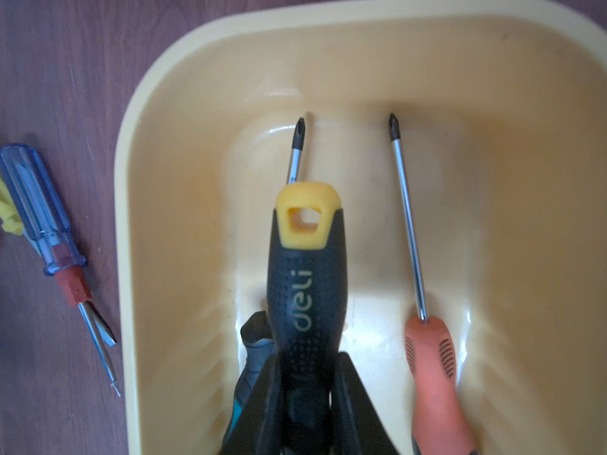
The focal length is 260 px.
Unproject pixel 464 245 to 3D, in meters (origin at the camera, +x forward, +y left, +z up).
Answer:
(0.131, -0.084, -0.009)

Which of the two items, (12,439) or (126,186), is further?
(12,439)

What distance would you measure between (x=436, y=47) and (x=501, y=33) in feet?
0.058

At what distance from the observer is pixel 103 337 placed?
18.0 cm

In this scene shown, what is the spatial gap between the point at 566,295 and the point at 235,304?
5.93 inches

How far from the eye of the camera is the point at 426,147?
12.8 cm

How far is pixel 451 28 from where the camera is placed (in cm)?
7.5

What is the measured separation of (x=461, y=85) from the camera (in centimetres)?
9.9

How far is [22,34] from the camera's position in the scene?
0.164 m

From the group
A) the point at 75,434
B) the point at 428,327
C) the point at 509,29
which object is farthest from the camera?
the point at 75,434

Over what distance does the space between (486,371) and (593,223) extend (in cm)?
8.6

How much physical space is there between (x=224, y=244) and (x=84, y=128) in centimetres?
11.6

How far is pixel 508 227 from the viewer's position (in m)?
0.115

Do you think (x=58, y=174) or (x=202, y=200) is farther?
(x=58, y=174)

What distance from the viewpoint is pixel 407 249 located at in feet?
0.444

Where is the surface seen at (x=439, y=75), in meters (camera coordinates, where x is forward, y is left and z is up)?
(0.096, -0.052, 0.054)

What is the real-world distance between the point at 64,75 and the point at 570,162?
10.29 inches

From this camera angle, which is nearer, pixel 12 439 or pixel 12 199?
pixel 12 199

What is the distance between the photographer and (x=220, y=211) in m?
0.143

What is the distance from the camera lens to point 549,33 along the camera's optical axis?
0.223 ft

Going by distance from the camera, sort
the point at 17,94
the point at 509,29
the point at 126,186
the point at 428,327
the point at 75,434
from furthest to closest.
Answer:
the point at 75,434
the point at 17,94
the point at 428,327
the point at 126,186
the point at 509,29

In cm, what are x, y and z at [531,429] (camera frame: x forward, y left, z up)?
(10.3, -9.3, -7.7)
